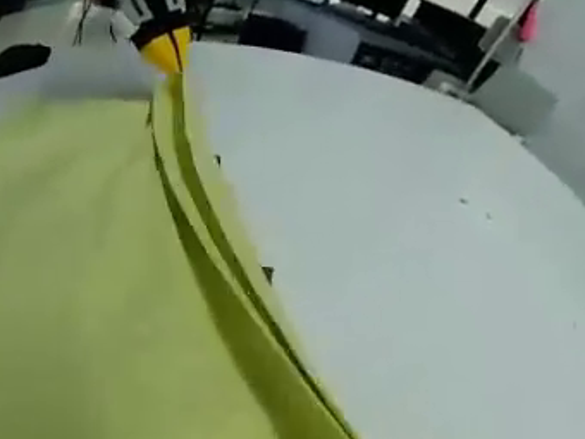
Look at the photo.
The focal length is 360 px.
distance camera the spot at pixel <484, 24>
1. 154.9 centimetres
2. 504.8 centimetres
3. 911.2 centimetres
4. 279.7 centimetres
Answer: 4
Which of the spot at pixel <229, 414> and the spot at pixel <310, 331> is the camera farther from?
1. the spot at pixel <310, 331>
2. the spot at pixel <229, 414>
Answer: 1
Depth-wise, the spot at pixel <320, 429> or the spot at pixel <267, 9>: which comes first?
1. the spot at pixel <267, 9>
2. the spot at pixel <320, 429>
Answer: 2
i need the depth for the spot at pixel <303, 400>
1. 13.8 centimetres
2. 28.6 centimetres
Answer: 1
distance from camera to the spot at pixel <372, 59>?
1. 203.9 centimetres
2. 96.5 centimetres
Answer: 1
